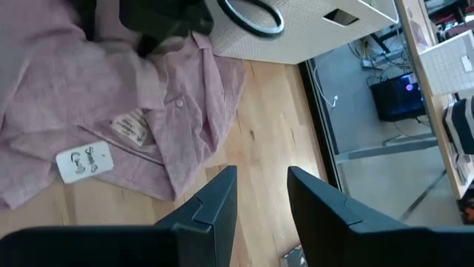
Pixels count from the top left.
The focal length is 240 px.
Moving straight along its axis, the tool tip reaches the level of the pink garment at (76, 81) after 153 mm.
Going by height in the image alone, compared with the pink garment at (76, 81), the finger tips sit lower.
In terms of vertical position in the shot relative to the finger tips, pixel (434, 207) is further down.
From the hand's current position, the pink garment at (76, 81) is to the left.
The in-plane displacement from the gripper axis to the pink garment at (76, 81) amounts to 180 mm to the left and 20 mm up.
